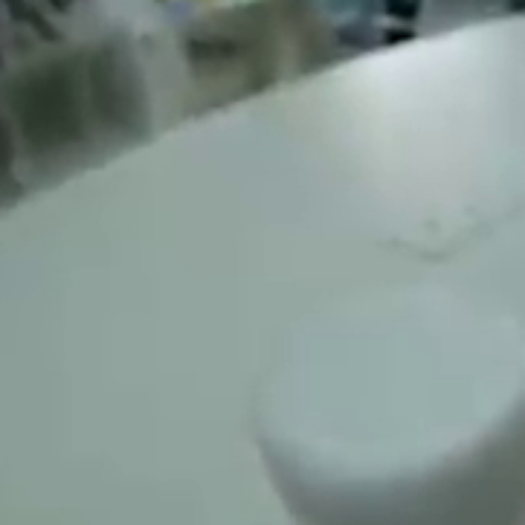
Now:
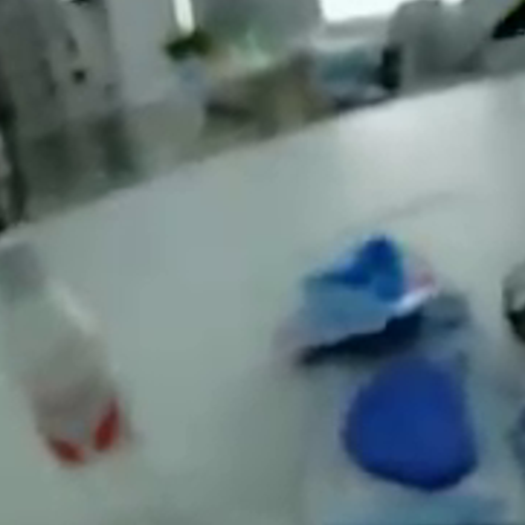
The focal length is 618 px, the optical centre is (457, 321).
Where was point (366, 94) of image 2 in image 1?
[377, 23]
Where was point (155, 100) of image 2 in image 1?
[140, 38]
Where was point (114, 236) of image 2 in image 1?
[165, 196]
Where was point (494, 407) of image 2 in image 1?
out of view
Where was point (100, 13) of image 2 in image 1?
out of view
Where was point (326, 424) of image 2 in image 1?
out of view
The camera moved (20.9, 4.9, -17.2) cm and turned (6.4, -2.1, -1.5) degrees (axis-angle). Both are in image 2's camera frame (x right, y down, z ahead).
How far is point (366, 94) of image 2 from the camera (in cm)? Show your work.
Same point in image 1: (377, 23)
Lens distortion: too large to triangulate
Estimated depth ~ 285.0 cm
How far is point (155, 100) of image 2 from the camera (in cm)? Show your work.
Same point in image 1: (140, 38)
Lens distortion: too large to triangulate
Estimated depth ~ 274.4 cm
